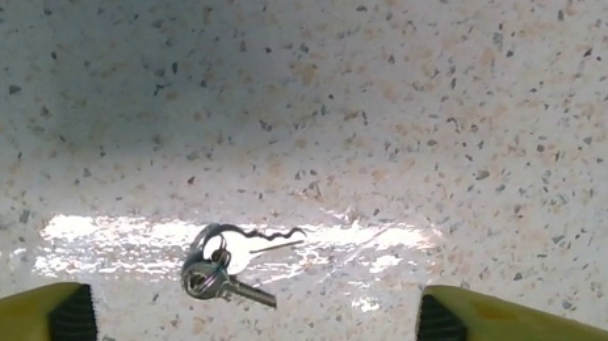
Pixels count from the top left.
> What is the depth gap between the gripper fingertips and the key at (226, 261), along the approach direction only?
~4.8 centimeters
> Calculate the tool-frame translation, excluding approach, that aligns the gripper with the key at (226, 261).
0.8 centimeters to the left; 3.2 centimeters down
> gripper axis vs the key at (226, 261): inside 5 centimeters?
Yep
